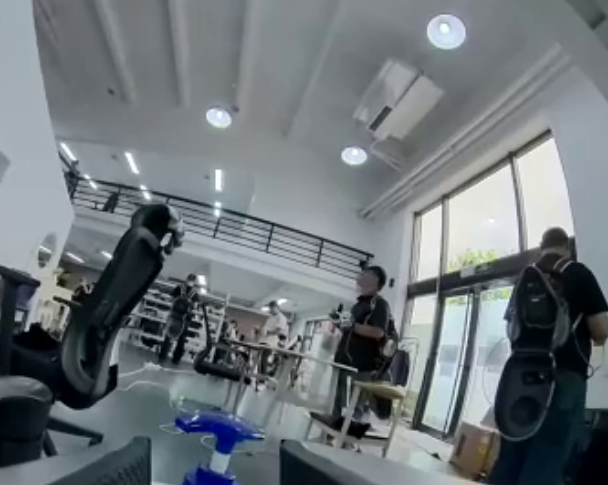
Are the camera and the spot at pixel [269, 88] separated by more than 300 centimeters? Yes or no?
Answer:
Yes
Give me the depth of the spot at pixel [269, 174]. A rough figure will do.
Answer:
703 centimeters
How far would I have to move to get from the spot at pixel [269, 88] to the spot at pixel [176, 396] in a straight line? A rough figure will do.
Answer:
631 centimeters
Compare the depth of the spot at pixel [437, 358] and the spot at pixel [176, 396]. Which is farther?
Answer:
The spot at pixel [437, 358]
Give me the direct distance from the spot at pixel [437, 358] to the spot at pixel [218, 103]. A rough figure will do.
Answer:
721 centimeters
